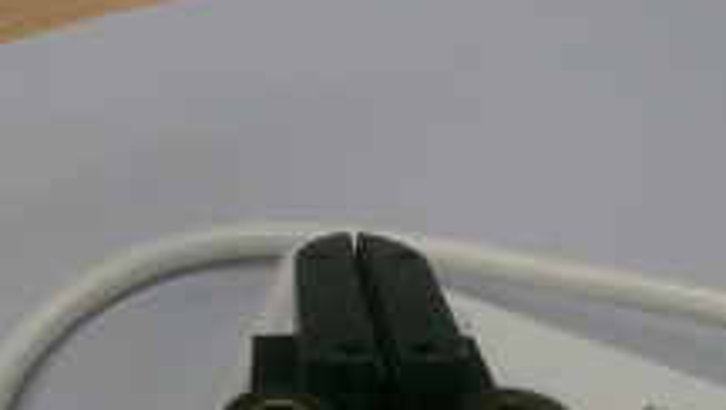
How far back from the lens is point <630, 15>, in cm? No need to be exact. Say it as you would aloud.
twenty-three centimetres
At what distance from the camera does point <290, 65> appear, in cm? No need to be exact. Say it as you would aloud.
nineteen centimetres
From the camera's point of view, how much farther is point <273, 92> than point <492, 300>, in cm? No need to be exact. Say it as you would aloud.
four centimetres
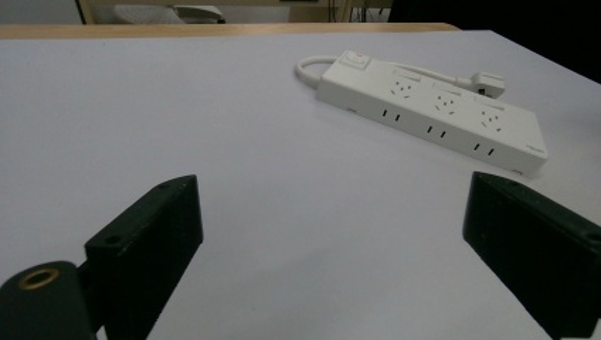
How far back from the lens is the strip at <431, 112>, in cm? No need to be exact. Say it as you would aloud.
twenty-eight centimetres
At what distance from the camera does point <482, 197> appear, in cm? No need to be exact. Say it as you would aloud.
nine centimetres
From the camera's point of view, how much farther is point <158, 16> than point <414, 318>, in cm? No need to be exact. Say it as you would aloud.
one hundred forty-nine centimetres
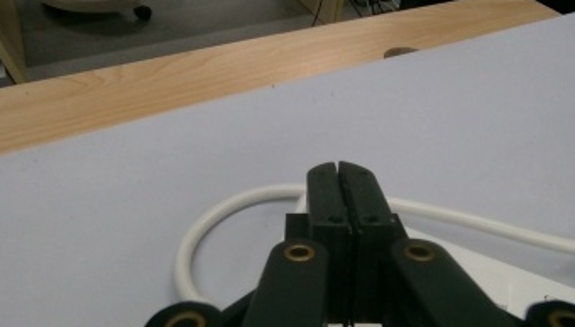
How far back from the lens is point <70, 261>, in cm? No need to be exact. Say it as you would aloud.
sixteen centimetres
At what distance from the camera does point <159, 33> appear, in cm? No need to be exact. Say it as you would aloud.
one hundred fifty centimetres
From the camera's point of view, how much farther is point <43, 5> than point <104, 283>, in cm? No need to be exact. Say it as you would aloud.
one hundred forty-two centimetres
